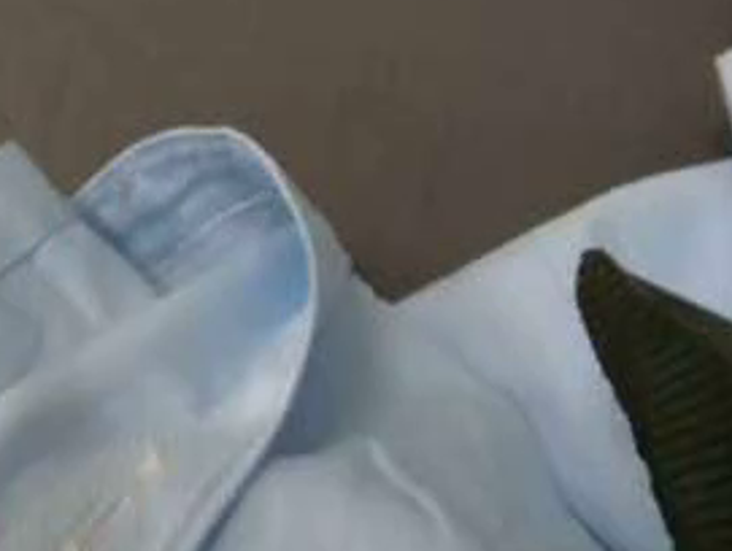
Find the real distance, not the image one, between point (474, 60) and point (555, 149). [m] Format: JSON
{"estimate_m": 0.031}

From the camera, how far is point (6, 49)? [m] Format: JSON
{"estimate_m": 0.277}

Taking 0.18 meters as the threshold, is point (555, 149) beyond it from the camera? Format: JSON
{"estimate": true}

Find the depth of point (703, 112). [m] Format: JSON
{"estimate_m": 0.250}

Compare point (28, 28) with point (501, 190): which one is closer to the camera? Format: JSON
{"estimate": "point (501, 190)"}

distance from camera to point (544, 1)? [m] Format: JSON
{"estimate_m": 0.266}

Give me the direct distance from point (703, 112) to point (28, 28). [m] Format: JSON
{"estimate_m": 0.200}

